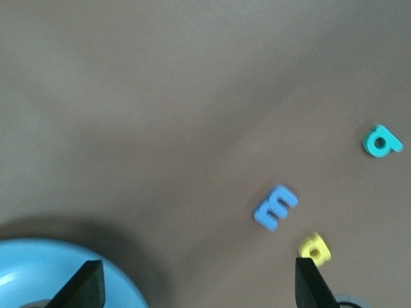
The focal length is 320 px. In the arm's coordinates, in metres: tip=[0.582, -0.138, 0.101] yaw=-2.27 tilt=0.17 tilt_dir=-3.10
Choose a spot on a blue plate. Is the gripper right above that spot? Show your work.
Blue plate: pixel (2, 281)
Where the gripper would land: (193, 188)
Gap right in the picture ≈ -0.159 m
Gap up in the picture ≈ -0.069 m
Picture right, in the arm's axes = (cos(yaw), sin(yaw)) = (cos(-2.27), sin(-2.27)) = (-0.644, -0.765)
Picture up, in the arm's axes = (-sin(yaw), cos(yaw)) = (0.765, -0.644)
Move = gap right * picture right + gap up * picture up = -0.159 * (-0.644, -0.765) + (-0.069) * (0.765, -0.644) = (0.050, 0.166) m
New position = tip + move = (0.582, -0.138) + (0.050, 0.166) = (0.632, 0.028) m
Length of the move = sqrt(0.050^2 + 0.166^2) = 0.173 m
Lined up (within 0.02 m)? 0.173 >= 0.02, so no
